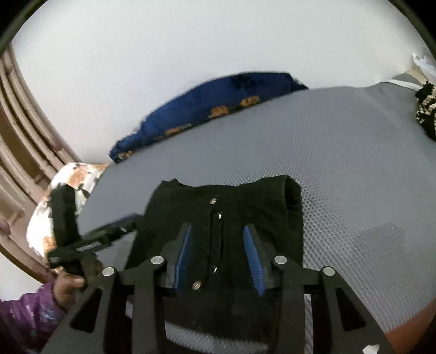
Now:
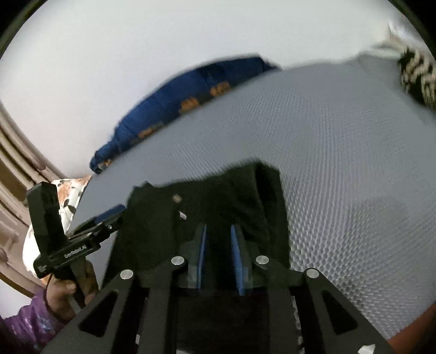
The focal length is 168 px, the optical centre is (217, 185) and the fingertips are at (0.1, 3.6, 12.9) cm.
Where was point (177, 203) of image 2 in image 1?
[212, 205]
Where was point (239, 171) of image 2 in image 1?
[269, 180]
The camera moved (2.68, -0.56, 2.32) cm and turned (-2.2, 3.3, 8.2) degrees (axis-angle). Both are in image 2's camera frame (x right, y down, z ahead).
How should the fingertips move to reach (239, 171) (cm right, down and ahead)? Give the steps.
In image 1: (269, 180)
Lens distortion: too large to triangulate
Depth by eye ≈ 16.0 cm
Right of the camera = (x − centre x) × depth / focal length = (239 − 217) × 16.0 / 168 = 2.1 cm
Down from the camera = (y − centre y) × depth / focal length = (171 − 185) × 16.0 / 168 = -1.3 cm
From the fingertips = (right, down, depth) − fingertips = (2.1, -1.3, 16.0) − (0.1, 3.6, 12.9) = (2.0, -4.9, 3.1) cm
Is that point where the fingertips would close? no
